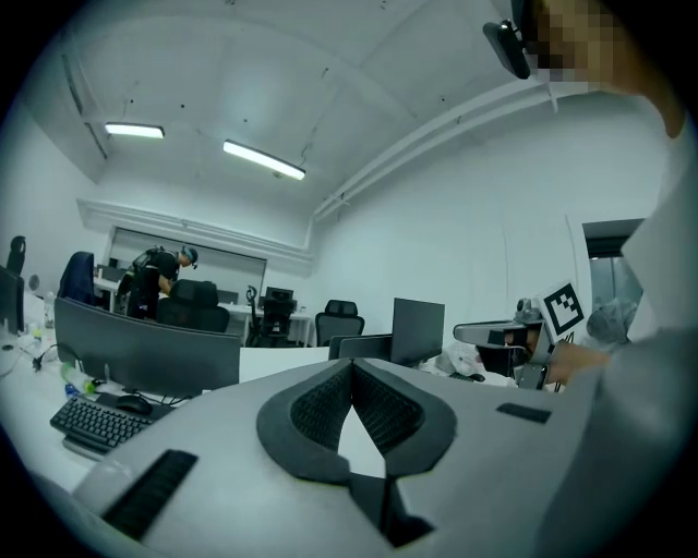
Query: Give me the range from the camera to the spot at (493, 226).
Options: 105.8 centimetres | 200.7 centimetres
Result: 105.8 centimetres
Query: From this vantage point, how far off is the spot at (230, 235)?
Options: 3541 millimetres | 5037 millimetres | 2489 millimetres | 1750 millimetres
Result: 2489 millimetres
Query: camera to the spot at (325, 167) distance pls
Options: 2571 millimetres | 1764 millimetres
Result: 2571 millimetres
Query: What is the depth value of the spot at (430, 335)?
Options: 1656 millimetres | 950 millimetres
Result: 950 millimetres
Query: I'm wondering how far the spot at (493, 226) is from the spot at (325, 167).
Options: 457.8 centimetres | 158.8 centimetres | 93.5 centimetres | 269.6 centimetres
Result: 269.6 centimetres
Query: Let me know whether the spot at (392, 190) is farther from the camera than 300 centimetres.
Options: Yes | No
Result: No
